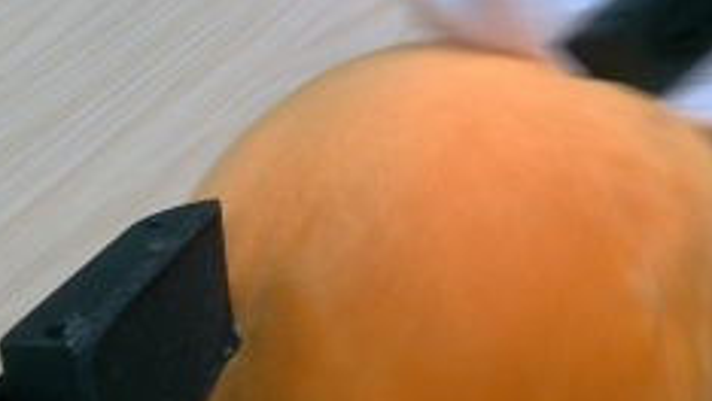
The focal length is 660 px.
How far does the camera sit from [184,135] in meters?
0.249

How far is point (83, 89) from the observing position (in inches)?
10.63

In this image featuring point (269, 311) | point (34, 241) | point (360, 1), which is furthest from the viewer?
point (360, 1)

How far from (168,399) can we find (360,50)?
209 mm

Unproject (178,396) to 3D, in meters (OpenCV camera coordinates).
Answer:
(-0.022, 0.024, 0.085)

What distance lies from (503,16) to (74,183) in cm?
17.3

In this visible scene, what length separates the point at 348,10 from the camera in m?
0.289

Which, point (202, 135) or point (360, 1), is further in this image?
point (360, 1)

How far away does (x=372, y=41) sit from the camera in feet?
0.901

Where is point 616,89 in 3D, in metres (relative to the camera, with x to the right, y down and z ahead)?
(0.053, -0.023, 0.129)

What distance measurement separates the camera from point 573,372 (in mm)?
105

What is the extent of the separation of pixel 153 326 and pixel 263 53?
0.692 feet

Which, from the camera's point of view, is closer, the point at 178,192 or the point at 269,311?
the point at 269,311

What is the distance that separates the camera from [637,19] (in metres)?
0.117

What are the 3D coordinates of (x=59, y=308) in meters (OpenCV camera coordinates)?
(-0.030, 0.011, 0.071)

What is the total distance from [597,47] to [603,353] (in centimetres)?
5.7

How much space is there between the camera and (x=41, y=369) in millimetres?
65

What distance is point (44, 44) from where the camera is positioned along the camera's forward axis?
291 mm

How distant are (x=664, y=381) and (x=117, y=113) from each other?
0.218m

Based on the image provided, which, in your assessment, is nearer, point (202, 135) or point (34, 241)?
point (34, 241)

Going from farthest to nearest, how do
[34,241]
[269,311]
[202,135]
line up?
[202,135]
[34,241]
[269,311]

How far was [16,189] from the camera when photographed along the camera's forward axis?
0.239 metres

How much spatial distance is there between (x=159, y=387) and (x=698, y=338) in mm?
85
